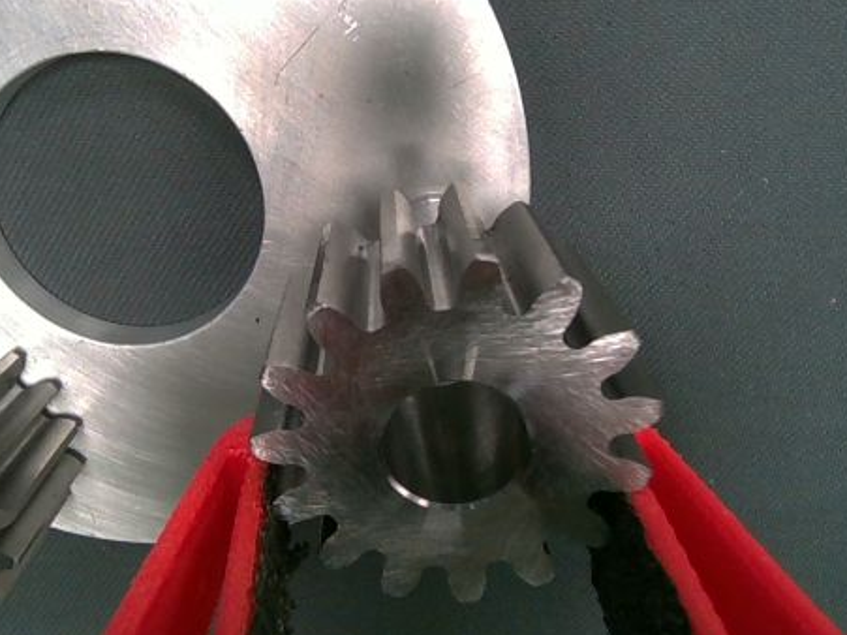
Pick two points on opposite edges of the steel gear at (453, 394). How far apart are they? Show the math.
Real span ≈ 3.7 cm
Edge pixels: (305, 519), (581, 287)
Span in pixels = √((581 − 305)² + (519 − 287)²) = 361 px
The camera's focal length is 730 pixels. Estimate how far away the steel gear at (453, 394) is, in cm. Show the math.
Distance = focal length × real span / span in pixels = 730 × 3.7 / 361 = 7.5 cm
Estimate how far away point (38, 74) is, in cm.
11.9
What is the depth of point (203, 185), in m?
0.125
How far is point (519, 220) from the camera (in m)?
0.090
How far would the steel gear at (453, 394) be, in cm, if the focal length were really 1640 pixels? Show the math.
Distance = focal length × real span / span in pixels = 1640 × 3.7 / 361 = 16.8 cm
